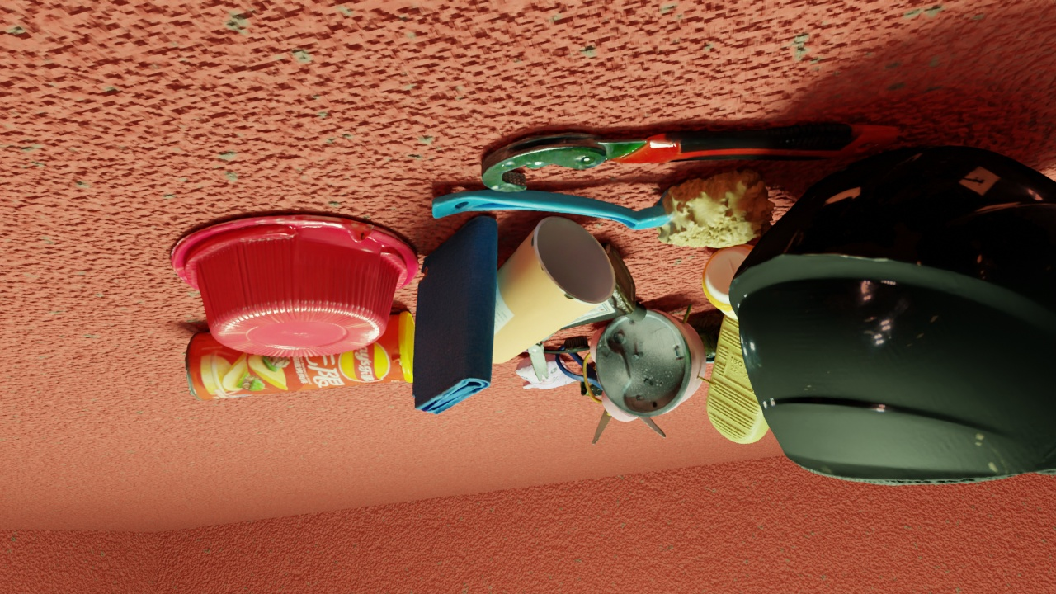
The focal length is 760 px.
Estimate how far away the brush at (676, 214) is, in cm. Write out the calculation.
Edges: (435, 218), (768, 192)
Physical size parallel to the image plane ~ 23.9 cm
Size in the image = sqrt((768 - 435)**2 + (218 - 192)**2) = 334 px
Depth = focal length * physical size / size in the image = 760 * 23.9 / 334 = 54.4 cm
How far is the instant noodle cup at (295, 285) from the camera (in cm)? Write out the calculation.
Edges: (171, 263), (418, 263)
Physical size parallel to the image plane ~ 20.0 cm
Size in the image = 418 - 171 = 247 px
Depth = focal length * physical size / size in the image = 760 * 20.0 / 247 = 61.5 cm
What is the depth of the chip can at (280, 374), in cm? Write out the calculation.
Edges: (185, 366), (413, 345)
Physical size parallel to the image plane ~ 22.8 cm
Size in the image = sqrt((413 - 185)**2 + (366 - 345)**2) = 229 px
Depth = focal length * physical size / size in the image = 760 * 22.8 / 229 = 75.7 cm
